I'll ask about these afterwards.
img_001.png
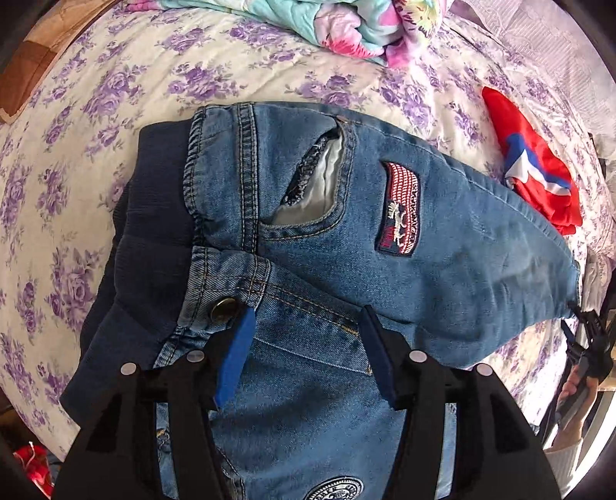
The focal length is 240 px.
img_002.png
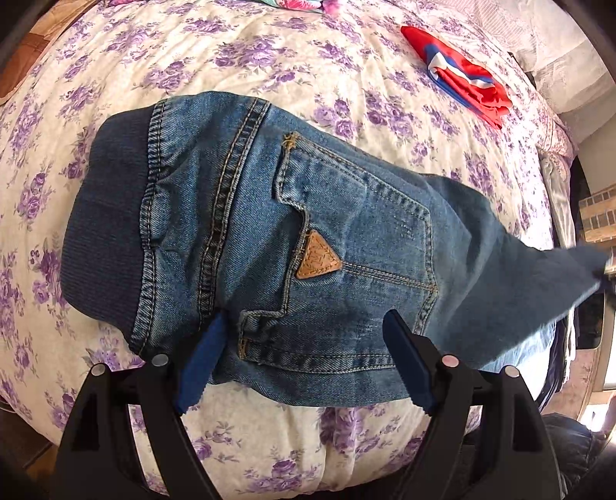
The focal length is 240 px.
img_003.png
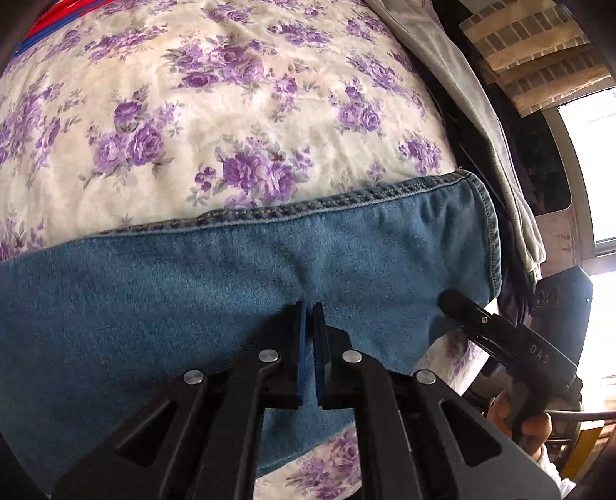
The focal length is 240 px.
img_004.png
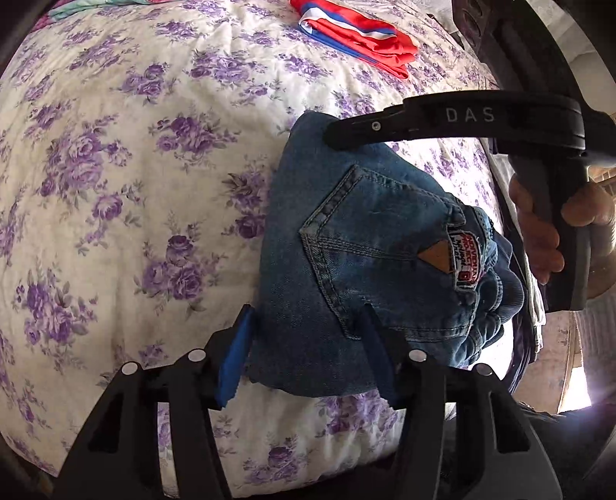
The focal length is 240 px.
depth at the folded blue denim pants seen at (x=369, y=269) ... 12.6 centimeters.
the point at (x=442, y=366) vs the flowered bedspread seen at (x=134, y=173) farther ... The flowered bedspread seen at (x=134, y=173).
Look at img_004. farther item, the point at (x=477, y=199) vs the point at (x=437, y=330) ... The point at (x=477, y=199).
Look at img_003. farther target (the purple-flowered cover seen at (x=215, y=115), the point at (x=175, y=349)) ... The purple-flowered cover seen at (x=215, y=115).
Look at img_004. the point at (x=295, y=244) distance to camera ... 11.7 centimeters.
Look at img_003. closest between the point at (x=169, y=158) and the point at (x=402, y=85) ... The point at (x=169, y=158).
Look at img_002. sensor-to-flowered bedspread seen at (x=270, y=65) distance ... 15.8 centimeters.
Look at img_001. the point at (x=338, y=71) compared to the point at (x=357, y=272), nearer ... The point at (x=357, y=272).
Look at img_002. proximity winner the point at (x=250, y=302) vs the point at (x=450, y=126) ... The point at (x=250, y=302).
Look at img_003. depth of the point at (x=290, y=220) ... 10.5 centimeters.
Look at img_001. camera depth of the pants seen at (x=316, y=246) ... 11.9 centimeters.
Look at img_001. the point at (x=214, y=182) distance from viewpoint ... 10.7 centimeters.
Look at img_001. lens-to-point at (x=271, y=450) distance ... 10.1 centimeters.
